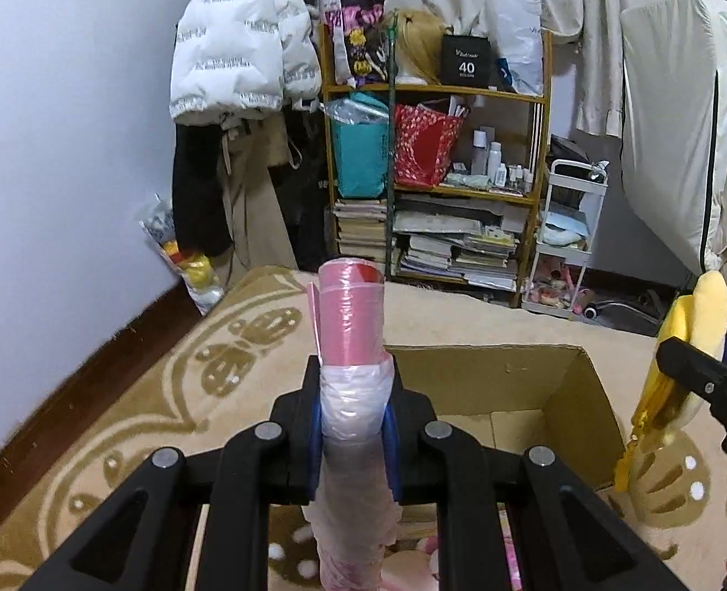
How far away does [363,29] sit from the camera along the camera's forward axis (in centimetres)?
77.4

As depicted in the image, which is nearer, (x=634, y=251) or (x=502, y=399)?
(x=502, y=399)

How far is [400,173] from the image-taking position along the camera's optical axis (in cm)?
101.8

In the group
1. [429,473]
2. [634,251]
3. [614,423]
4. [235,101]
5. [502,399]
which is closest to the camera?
[429,473]

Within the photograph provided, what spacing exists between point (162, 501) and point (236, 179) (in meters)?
1.088

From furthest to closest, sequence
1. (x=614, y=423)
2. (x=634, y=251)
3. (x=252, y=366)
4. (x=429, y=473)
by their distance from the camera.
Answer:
(x=634, y=251), (x=252, y=366), (x=614, y=423), (x=429, y=473)

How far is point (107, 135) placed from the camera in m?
0.761

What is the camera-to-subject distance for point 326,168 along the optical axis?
1.161 m

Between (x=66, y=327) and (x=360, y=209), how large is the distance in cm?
107.6

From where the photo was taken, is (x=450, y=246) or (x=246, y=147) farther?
(x=450, y=246)

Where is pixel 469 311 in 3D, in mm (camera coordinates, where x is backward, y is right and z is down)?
(-525, 170, 27)

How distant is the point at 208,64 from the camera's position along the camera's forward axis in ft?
1.994

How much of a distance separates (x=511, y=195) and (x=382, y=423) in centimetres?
105.4

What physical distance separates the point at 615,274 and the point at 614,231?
214mm

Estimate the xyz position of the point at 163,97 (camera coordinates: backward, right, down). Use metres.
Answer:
(-0.906, -0.718, -0.706)

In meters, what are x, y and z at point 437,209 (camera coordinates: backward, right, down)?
(-1.126, 0.255, -0.295)

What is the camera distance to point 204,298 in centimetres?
117.4

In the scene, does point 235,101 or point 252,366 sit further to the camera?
point 235,101

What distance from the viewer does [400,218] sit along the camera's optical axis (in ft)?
3.756

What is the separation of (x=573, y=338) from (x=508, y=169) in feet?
2.507

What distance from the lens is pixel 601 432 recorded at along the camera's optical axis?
8.85 inches

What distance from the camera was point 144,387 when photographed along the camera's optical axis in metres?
0.396

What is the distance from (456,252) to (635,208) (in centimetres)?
68.2
